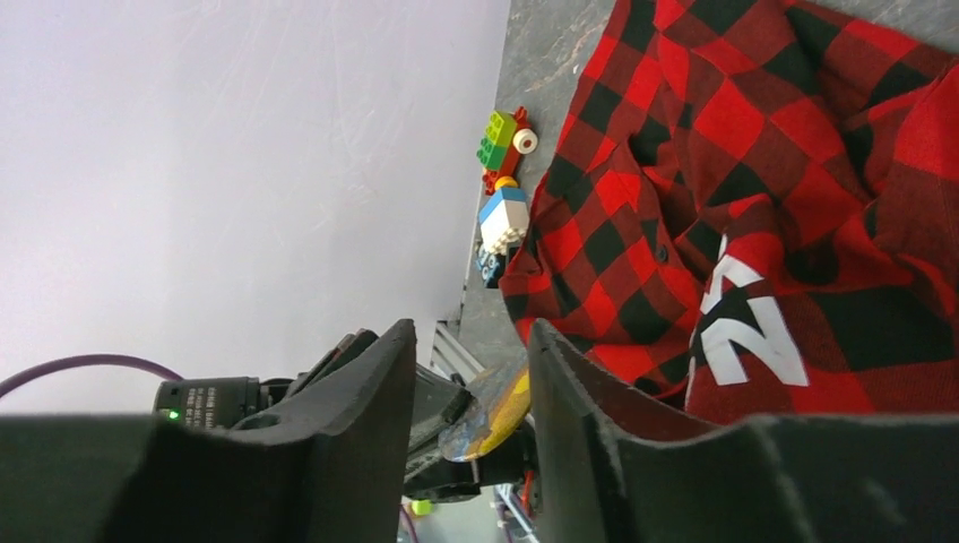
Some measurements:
Input: How far forward along the tool axis does the garment located at 737,259 sit relative to the gripper's fingertips?
Output: 5.7 cm forward.
Input: The garment located at 737,259, left or right of the fingertips, and how much?
Output: 11.5 cm right, more or less.
